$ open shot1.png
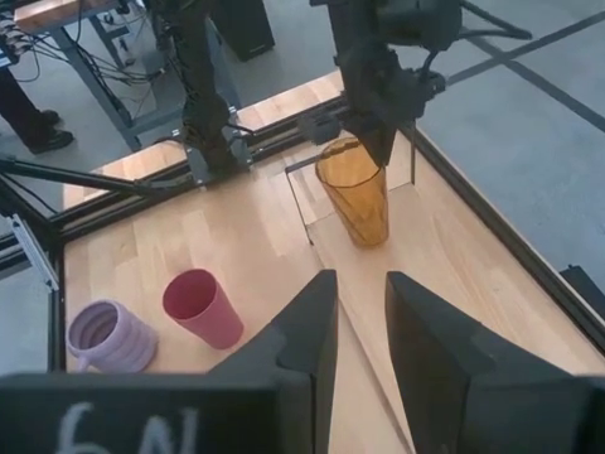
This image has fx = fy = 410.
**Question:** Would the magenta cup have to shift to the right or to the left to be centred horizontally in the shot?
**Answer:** right

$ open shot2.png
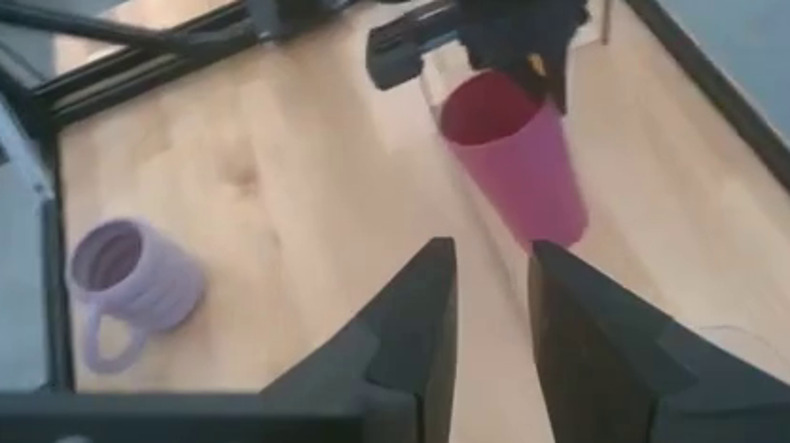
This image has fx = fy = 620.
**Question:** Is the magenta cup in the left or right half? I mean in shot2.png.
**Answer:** right

